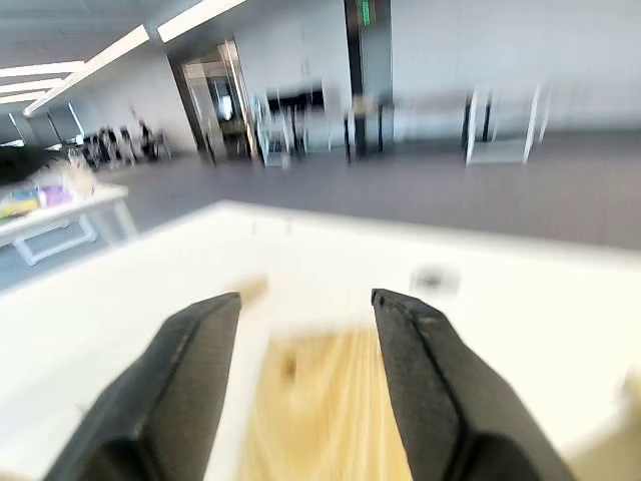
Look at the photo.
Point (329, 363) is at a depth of 11.6 inches.
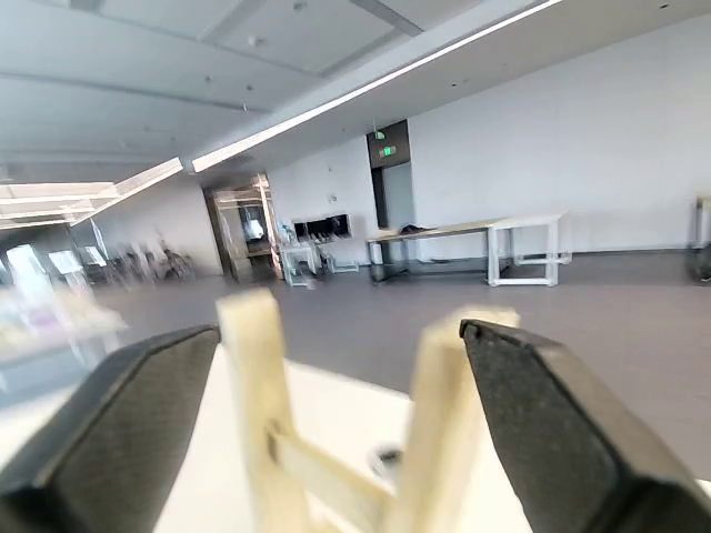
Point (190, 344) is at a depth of 3.2 inches.
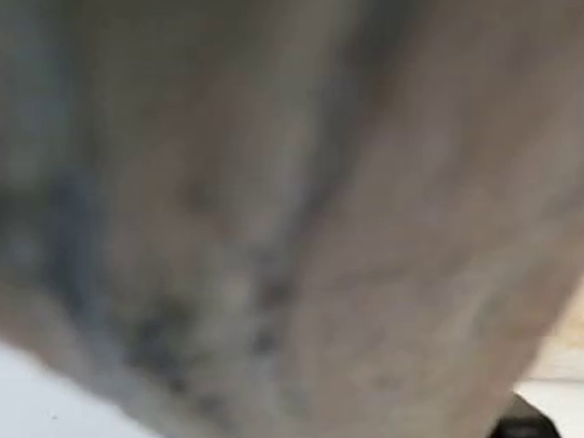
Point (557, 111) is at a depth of 2.2 inches.
